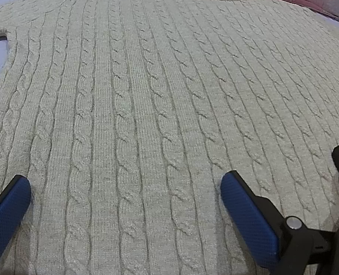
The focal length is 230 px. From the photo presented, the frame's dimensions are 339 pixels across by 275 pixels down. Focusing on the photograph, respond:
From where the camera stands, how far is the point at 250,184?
4.77 inches

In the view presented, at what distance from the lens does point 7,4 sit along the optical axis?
22.9 centimetres

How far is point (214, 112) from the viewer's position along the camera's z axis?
15.1 cm

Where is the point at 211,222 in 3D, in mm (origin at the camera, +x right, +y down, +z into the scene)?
(22, 42, 107)

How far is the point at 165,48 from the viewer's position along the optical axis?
188 millimetres

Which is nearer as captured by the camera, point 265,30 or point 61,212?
point 61,212

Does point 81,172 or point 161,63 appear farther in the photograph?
point 161,63

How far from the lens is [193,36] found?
208 millimetres

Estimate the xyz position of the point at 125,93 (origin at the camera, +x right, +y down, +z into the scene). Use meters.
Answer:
(-0.029, -0.030, 0.149)

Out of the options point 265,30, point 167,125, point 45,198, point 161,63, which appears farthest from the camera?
point 265,30

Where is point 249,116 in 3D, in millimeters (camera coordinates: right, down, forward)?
(56, -14, 153)

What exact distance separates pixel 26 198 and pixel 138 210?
55mm

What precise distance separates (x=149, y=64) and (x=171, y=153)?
8.0cm

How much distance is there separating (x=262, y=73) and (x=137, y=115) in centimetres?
12.2

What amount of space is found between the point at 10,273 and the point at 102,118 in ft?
0.34

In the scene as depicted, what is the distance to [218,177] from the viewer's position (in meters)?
0.12

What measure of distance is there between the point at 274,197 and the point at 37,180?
0.425 ft

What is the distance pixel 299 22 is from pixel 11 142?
40.6 centimetres

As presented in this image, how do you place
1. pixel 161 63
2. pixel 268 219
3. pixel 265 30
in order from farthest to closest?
1. pixel 265 30
2. pixel 161 63
3. pixel 268 219

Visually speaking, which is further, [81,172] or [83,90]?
[83,90]

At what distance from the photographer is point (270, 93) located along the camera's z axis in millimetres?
171

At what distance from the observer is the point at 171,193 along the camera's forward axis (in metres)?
0.11

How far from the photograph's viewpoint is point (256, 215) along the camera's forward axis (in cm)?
8.2
